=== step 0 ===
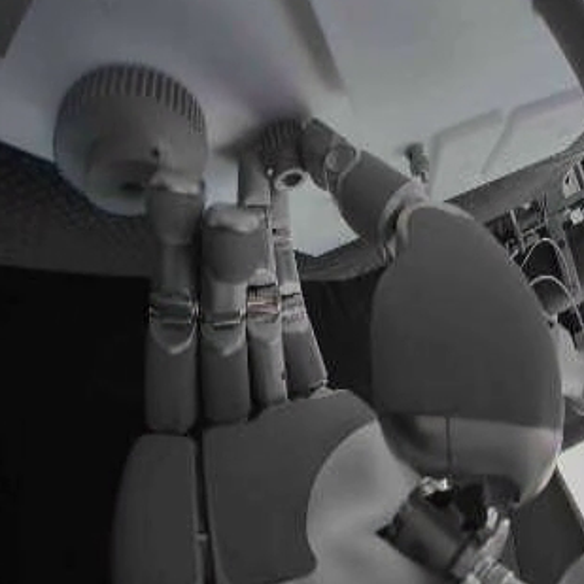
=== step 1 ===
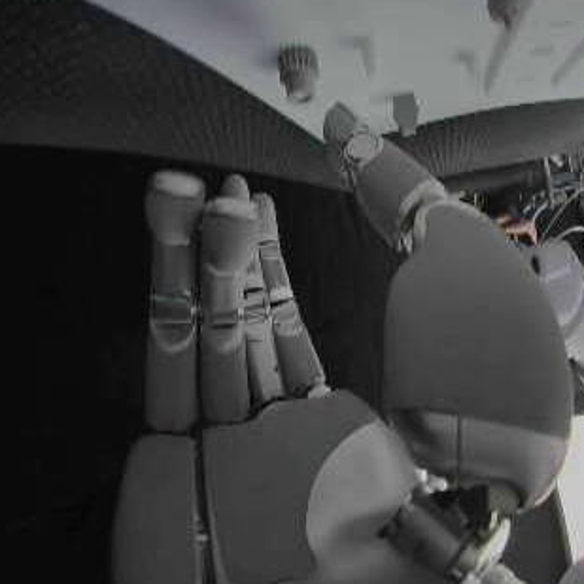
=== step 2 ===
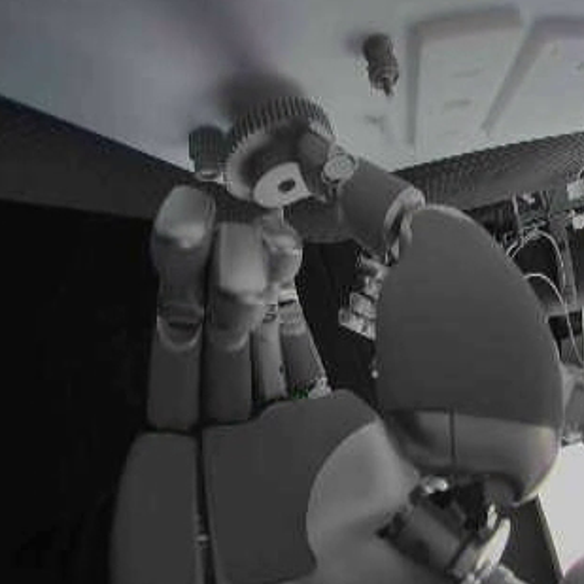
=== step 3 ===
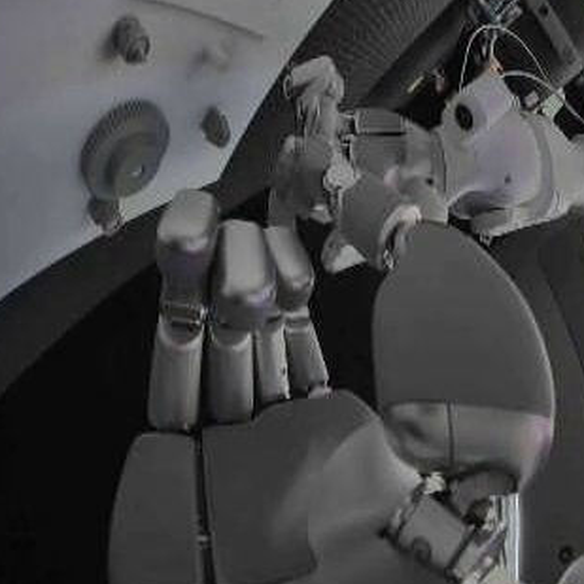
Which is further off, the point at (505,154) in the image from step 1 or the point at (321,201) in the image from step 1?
The point at (321,201) in the image from step 1
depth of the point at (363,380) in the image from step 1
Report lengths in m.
Around 1.269 metres
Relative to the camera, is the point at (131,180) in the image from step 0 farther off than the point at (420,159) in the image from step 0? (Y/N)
N
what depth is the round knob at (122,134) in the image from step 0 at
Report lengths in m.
Around 0.067 metres
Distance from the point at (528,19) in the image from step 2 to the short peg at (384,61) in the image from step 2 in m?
Around 0.074 metres
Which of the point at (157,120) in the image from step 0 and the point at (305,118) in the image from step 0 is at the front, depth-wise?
The point at (157,120) in the image from step 0
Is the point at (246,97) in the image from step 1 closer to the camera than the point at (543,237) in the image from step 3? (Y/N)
Y
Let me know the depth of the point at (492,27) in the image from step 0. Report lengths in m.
Around 0.057 metres
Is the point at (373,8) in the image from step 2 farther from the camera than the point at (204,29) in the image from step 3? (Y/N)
N
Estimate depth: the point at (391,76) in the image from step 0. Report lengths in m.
Around 0.083 metres
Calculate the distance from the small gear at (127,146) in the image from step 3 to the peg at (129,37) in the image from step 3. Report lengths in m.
Around 0.056 metres
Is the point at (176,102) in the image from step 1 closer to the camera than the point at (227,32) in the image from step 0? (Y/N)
N
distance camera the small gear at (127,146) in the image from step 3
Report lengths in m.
Around 0.121 metres
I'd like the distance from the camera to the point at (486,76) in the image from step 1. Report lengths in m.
Around 0.123 metres
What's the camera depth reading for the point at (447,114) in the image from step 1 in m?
Around 0.194 metres
